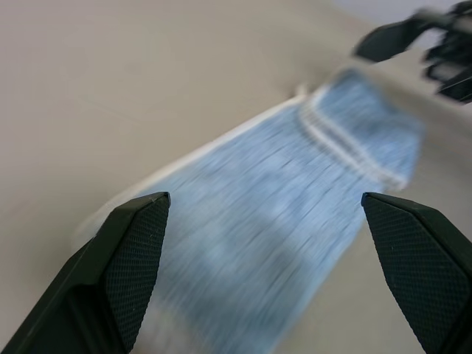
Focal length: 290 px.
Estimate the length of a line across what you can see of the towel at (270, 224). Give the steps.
Real size ≈ 12.1 cm
Opposite edges: (221, 136), (311, 297)
Apparent size = √((311 - 221)² + (297 - 136)²) = 184 px
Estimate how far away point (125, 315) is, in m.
0.07
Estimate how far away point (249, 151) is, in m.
0.21
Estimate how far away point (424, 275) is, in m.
0.07
